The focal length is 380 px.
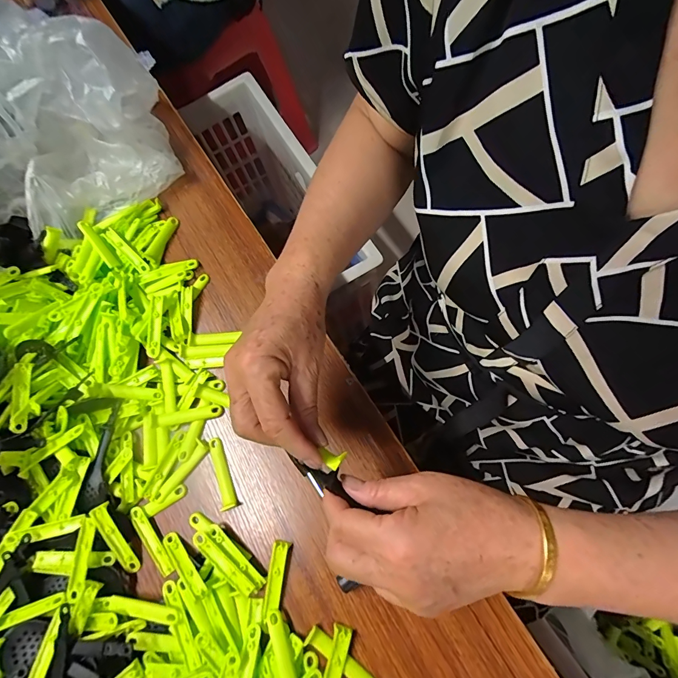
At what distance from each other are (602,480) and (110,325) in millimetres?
602

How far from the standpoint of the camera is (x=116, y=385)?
1.413ft

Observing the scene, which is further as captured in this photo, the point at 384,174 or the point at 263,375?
the point at 384,174

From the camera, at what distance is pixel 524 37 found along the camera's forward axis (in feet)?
0.594

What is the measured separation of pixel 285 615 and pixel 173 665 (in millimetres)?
105

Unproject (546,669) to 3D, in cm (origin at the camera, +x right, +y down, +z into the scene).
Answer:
(17.3, 27.5, 31.2)

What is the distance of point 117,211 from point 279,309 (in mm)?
356

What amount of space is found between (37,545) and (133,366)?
197 millimetres

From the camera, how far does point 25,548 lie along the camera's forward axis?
1.212ft

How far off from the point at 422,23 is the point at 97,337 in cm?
43.8

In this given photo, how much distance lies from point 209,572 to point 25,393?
277 mm

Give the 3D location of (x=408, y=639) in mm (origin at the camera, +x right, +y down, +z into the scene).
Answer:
(61, 265, 330)

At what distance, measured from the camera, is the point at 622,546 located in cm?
22.1

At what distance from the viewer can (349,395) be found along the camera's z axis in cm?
41.2

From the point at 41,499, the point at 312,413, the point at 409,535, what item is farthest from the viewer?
the point at 41,499

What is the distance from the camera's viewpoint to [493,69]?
198mm

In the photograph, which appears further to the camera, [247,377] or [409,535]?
[247,377]

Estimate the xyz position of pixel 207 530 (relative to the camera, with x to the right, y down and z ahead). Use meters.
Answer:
(-0.131, 0.192, 0.374)

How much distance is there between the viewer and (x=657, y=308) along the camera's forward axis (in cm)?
19.4

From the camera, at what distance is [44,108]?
470 millimetres

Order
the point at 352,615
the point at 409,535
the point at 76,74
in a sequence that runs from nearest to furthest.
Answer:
the point at 409,535 < the point at 352,615 < the point at 76,74

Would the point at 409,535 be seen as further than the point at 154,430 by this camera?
No

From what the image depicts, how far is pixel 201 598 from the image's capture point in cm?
34.2
